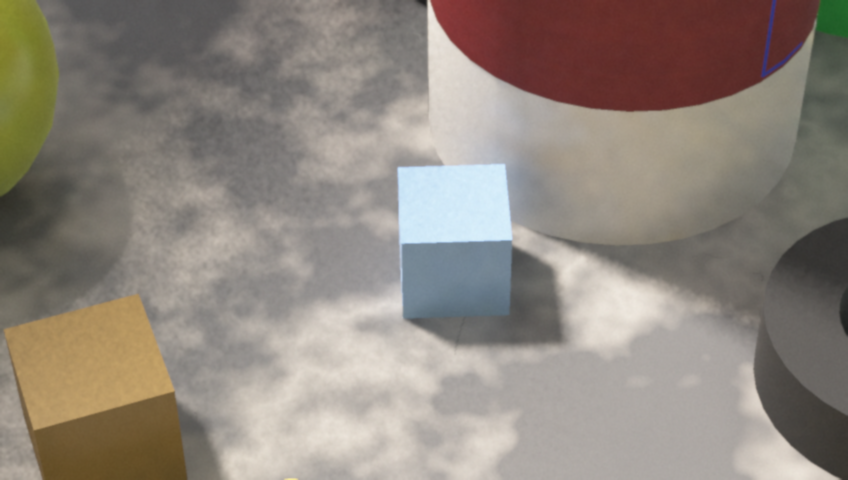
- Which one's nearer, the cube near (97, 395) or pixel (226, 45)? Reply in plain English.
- For the cube near (97, 395) versus pixel (226, 45), closer to the camera is the cube near (97, 395).
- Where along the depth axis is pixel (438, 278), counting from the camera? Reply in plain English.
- Seen from the camera, pixel (438, 278) lies at a depth of 42.2 centimeters.
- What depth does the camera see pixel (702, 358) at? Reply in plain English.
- The camera sees pixel (702, 358) at a depth of 42.2 centimeters.
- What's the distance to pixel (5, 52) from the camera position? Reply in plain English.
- The image puts pixel (5, 52) at a depth of 42.0 centimeters.
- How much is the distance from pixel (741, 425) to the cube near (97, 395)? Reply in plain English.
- The real-world distance between pixel (741, 425) and the cube near (97, 395) is approximately 13.1 centimeters.
